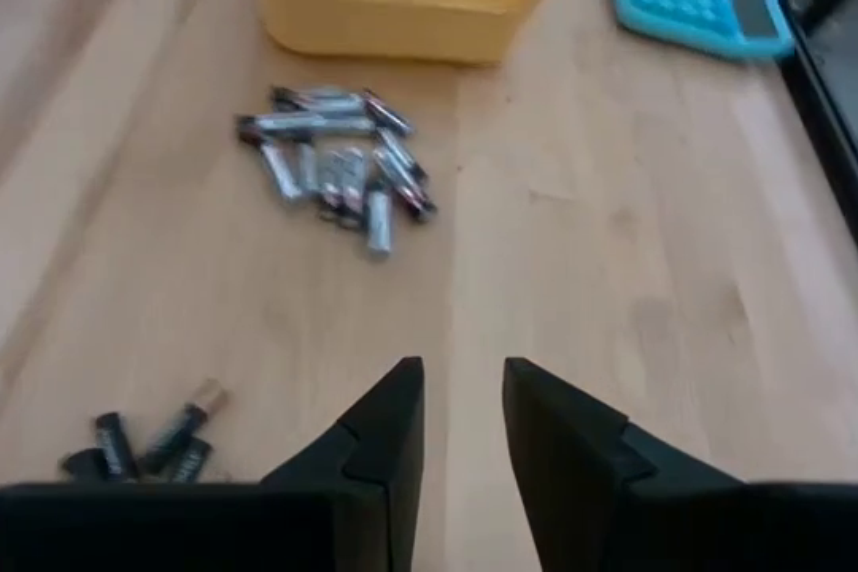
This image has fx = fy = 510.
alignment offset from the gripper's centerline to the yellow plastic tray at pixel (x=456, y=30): Right by 1.5 cm and up by 9.5 cm.
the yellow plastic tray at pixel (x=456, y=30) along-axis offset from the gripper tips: 27.5 cm.
